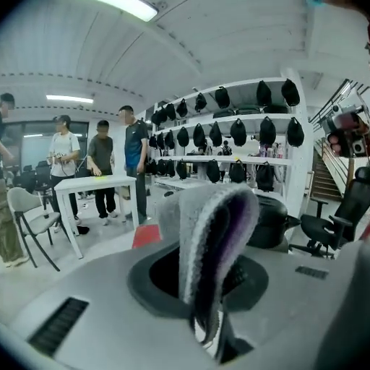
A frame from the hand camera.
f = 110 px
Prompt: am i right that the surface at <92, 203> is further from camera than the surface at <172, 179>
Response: yes

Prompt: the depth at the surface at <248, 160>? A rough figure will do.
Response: 94 centimetres

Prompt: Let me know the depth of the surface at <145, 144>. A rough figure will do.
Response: 147 centimetres

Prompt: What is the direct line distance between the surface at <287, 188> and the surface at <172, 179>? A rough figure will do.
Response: 161 centimetres

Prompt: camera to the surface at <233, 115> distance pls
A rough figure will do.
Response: 114 centimetres

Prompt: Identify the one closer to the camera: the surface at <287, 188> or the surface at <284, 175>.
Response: the surface at <287, 188>

